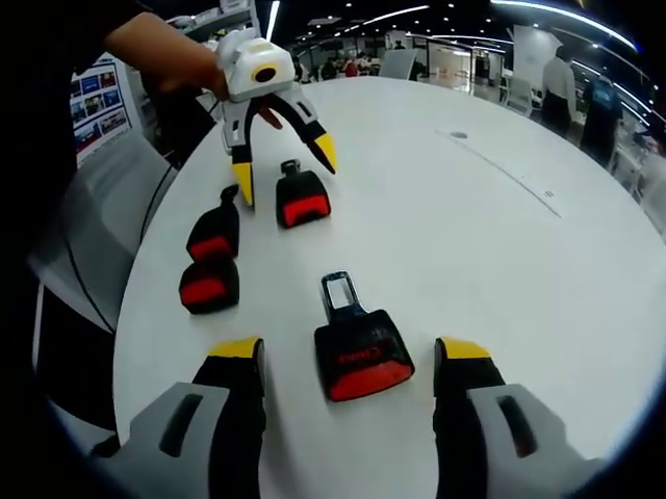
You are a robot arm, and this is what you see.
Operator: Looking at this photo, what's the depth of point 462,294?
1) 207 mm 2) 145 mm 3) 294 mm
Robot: 2
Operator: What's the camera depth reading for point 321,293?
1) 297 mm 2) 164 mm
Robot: 2
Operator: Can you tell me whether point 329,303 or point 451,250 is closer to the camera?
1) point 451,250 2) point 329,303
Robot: 2
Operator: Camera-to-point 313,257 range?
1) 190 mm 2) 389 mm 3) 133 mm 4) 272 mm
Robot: 1
